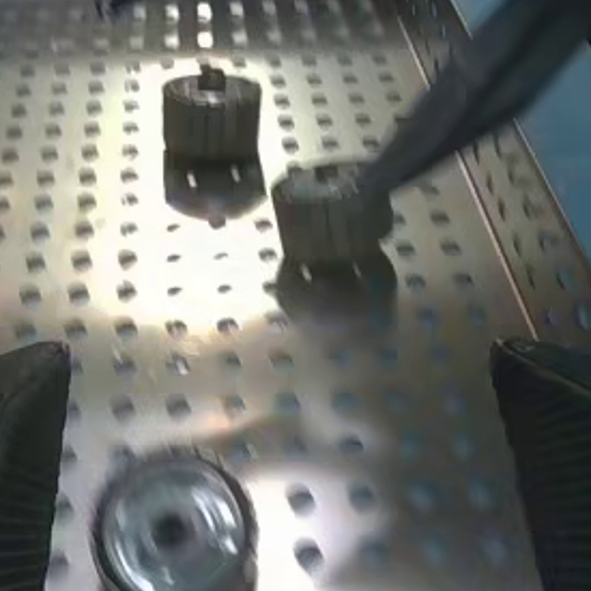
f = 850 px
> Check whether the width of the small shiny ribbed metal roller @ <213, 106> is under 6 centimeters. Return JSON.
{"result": true}
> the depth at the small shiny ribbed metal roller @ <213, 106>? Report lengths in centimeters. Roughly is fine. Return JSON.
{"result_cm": 28}
